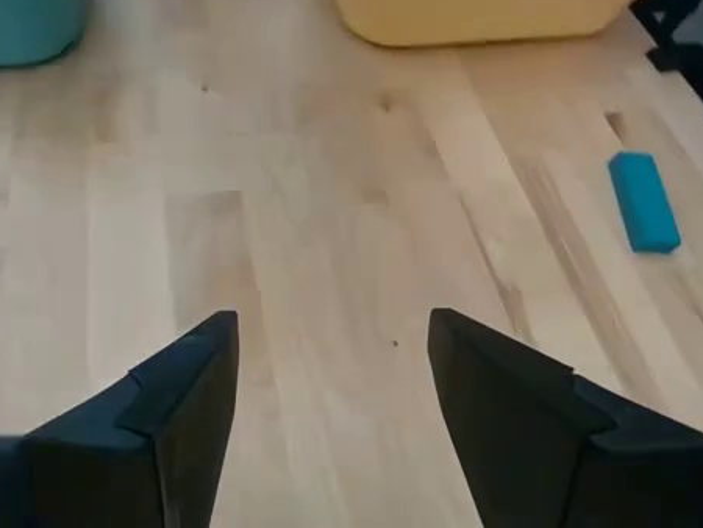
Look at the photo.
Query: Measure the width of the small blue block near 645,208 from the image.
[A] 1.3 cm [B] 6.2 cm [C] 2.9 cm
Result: C
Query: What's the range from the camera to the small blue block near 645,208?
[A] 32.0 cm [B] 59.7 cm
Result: A
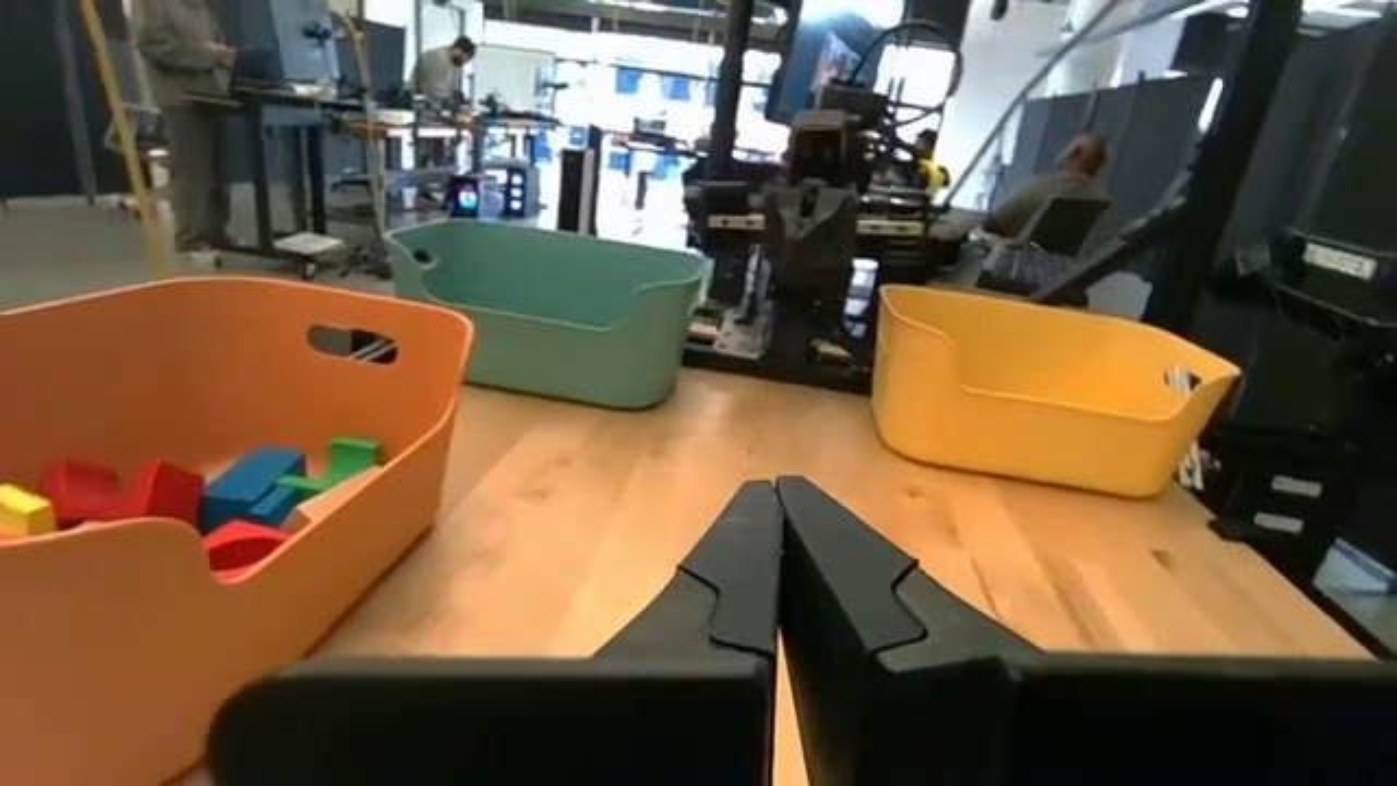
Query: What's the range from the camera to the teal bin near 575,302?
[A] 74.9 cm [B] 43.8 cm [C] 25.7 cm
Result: A
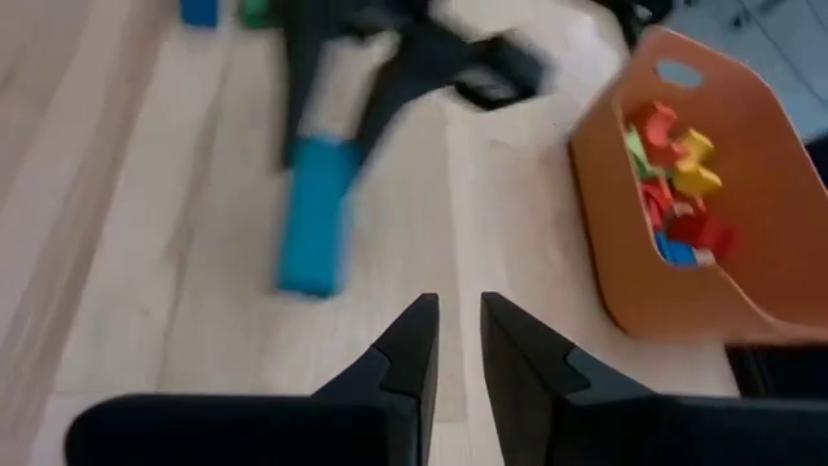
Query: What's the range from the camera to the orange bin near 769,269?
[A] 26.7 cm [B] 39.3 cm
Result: B
